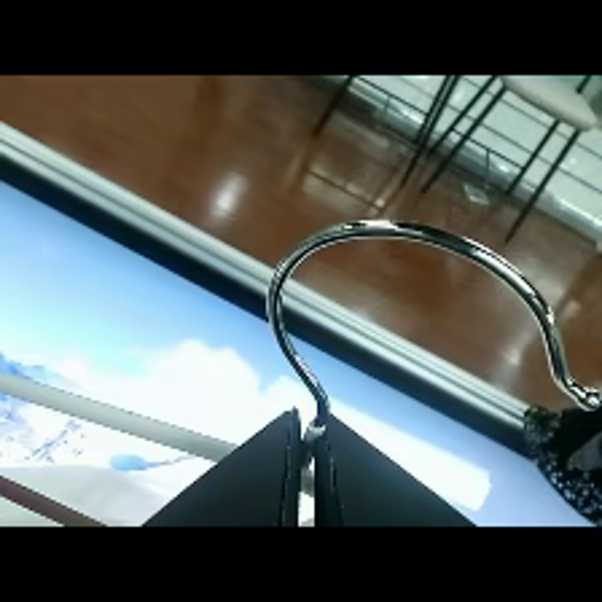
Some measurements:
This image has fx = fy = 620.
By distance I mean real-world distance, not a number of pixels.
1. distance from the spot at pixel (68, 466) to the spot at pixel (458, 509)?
The distance is about 509 mm.
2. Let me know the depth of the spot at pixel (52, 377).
Approximately 699 mm.
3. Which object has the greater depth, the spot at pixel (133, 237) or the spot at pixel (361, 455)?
The spot at pixel (133, 237) is further away.
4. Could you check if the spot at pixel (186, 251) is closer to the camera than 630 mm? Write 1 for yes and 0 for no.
0
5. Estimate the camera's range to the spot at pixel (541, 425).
I'd say 963 mm.
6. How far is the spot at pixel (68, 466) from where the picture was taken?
Estimated at 643 mm.
